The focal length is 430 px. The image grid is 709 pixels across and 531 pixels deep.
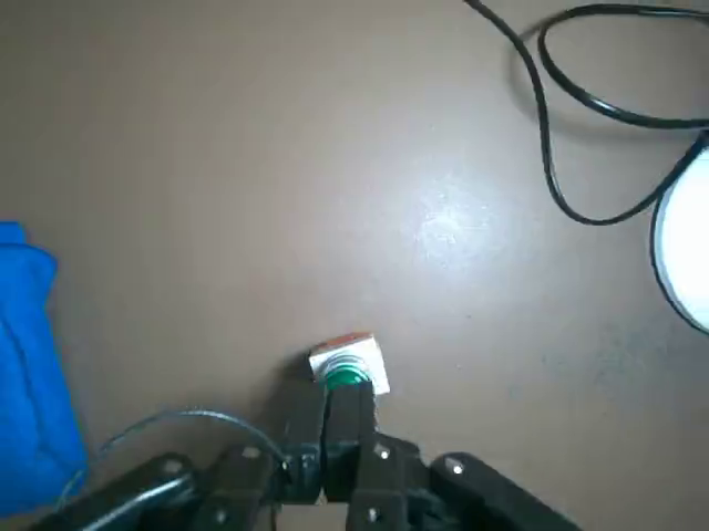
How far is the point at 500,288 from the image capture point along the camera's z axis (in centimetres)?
27.4

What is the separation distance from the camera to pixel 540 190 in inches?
10.65

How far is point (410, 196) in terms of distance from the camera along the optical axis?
0.888 feet

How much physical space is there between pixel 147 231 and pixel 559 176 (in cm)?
26.4

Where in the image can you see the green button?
(347, 375)

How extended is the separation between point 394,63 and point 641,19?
15.7 cm

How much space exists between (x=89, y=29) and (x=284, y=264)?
191 mm

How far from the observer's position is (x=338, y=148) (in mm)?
269

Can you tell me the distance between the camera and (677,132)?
0.882 feet

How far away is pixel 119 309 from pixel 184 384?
64mm

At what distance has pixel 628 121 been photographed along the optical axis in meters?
0.210

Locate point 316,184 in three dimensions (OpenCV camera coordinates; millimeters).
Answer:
(-26, -54, 270)

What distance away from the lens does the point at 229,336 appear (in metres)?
0.275

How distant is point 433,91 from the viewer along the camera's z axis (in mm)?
268

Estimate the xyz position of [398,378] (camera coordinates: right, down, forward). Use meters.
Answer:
(0.026, 0.070, 0.276)
